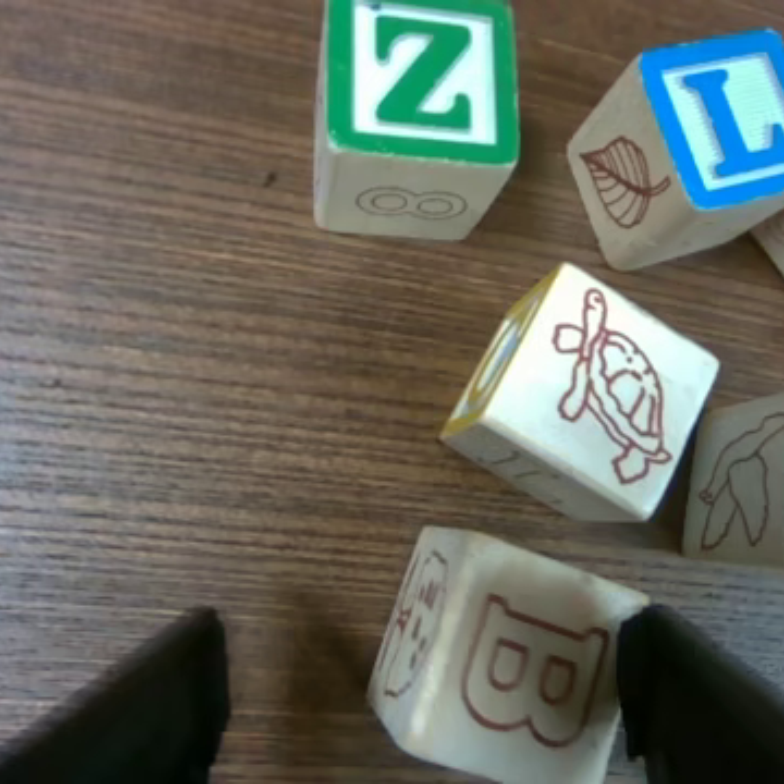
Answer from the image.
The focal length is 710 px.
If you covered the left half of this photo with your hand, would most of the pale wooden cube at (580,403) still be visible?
yes
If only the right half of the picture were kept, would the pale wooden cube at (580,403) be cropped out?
no
